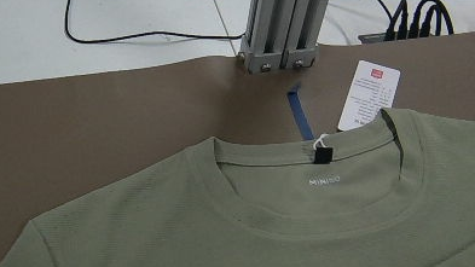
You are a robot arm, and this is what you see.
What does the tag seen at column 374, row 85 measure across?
around 1.5 inches
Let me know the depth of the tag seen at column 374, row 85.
around 21.1 inches
